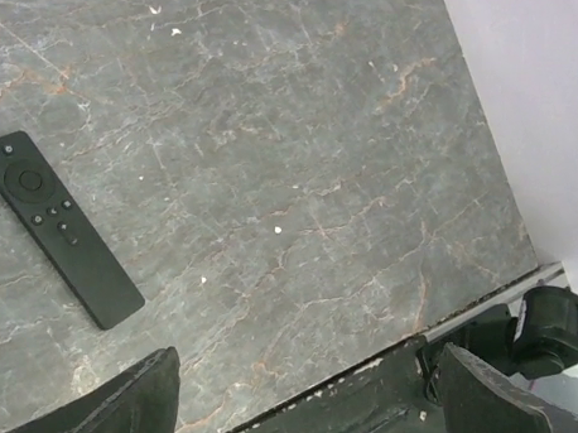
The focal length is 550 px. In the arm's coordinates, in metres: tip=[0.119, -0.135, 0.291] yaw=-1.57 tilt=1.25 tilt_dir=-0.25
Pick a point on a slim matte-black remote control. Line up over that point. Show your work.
Slim matte-black remote control: at (9, 159)
Where the gripper would land: (53, 413)
Gap right in the picture ≈ -0.053 m
Gap up in the picture ≈ 0.167 m
Picture right, in the arm's axes = (cos(yaw), sin(yaw)) = (cos(-1.57), sin(-1.57)) = (0.001, -1.000)
Picture up, in the arm's axes = (-sin(yaw), cos(yaw)) = (1.000, 0.001)
Move = gap right × picture right + gap up × picture up = -0.053 × (0.001, -1.000) + 0.167 × (1.000, 0.001) = (0.167, 0.053) m
Target = tip + move = (0.119, -0.135) + (0.167, 0.053) = (0.286, -0.082) m
Length of the move = √(0.167² + 0.053²) = 0.175 m
Lined up before the move (within 0.02 m)? 0.175 ≥ 0.02, so no
